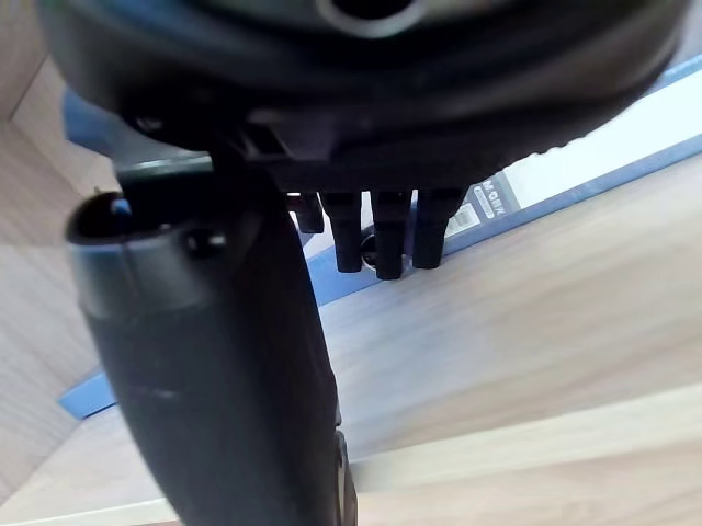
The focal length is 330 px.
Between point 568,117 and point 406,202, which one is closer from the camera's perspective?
point 568,117

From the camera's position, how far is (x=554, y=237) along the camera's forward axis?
149 millimetres

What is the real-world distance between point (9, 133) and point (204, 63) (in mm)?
688

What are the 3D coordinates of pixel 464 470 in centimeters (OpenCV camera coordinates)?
(2.8, 5.4, 8.8)

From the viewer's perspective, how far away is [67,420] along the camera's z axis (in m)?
0.381

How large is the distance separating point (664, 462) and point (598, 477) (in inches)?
0.54

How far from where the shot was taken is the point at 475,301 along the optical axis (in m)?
0.142

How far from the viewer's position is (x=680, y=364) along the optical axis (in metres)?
0.076

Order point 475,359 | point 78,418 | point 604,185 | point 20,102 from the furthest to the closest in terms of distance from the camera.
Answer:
1. point 20,102
2. point 78,418
3. point 604,185
4. point 475,359

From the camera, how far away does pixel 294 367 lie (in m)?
0.062

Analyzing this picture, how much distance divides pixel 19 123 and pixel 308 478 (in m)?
0.698

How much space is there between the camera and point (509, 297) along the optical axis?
0.132 m

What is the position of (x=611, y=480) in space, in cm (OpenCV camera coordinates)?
(5.8, 4.9, 7.4)

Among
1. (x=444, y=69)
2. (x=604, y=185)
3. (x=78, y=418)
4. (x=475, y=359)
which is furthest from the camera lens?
(x=78, y=418)

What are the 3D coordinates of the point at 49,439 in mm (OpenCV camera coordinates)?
(-348, 196, 365)

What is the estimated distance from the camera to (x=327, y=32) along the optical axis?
0.039m

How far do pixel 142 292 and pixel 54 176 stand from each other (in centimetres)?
65.8

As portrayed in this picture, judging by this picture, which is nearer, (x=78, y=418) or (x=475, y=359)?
(x=475, y=359)

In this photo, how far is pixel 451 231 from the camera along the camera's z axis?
191 millimetres

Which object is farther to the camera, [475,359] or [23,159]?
[23,159]

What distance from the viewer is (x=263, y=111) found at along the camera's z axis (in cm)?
4.7

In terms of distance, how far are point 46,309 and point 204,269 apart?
1.818 feet

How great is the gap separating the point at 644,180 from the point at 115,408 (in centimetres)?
43.2
